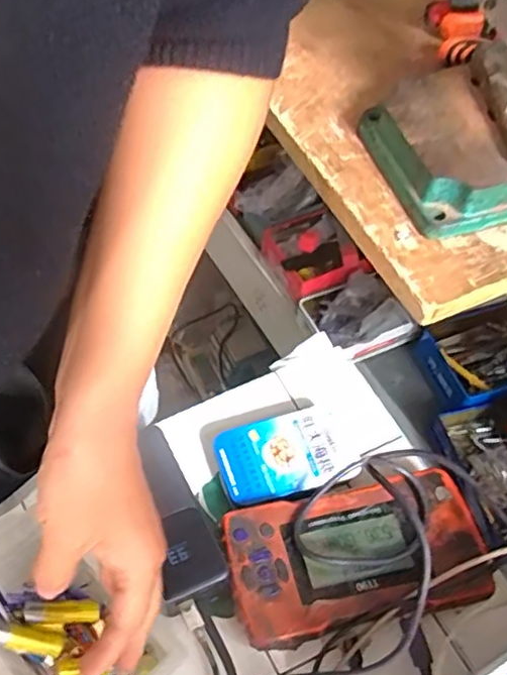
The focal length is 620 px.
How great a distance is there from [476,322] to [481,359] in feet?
0.153

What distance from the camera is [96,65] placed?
212 millimetres

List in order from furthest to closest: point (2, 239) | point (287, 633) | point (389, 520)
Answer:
point (389, 520) → point (287, 633) → point (2, 239)

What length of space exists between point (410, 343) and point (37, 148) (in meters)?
0.578

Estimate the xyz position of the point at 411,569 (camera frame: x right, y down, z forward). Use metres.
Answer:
(0.105, 0.156, 0.408)

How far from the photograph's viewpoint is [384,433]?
50.2 cm

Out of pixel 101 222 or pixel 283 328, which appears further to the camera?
pixel 283 328

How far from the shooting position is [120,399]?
0.885 ft

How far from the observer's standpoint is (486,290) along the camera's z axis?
393 mm

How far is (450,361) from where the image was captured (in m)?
0.693

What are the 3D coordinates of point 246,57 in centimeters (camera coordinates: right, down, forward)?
(-0.5, -11.8, 29.7)

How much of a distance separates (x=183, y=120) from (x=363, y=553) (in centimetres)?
29.3

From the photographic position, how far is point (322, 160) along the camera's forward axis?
1.490 feet

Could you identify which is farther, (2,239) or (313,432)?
(313,432)

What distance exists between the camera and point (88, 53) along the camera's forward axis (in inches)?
8.16

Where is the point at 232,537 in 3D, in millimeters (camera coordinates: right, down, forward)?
(-14, 141, 420)

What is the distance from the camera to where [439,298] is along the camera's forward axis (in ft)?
1.256

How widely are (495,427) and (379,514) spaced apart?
0.891 feet

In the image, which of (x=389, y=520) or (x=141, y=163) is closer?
(x=141, y=163)

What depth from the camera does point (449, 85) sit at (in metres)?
0.447

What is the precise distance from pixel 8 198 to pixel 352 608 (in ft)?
1.072

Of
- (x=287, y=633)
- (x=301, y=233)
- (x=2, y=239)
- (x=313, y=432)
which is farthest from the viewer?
(x=301, y=233)

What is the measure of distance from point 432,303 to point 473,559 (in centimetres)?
17.6
